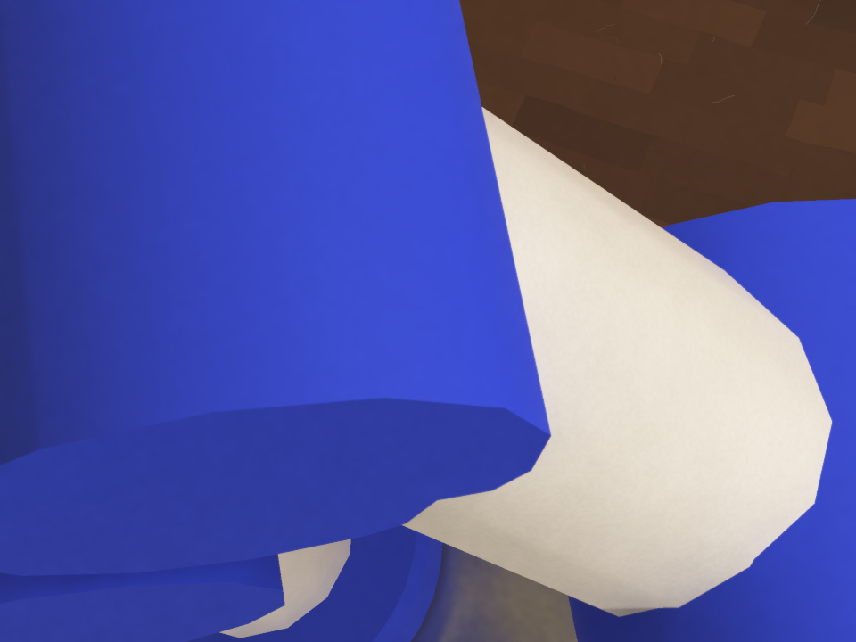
(1) how far away is pixel (350, 589) from the camera in this shot
Answer in millimeters. A rough figure will do.
Solution: 427
(2) how far away is pixel (215, 639) from the camera in this shot
Answer in millimeters. A rough figure will do.
Solution: 428
(3) how far away is pixel (384, 617) from the camera in this shot
Answer in millimeters. A rough figure will do.
Solution: 422
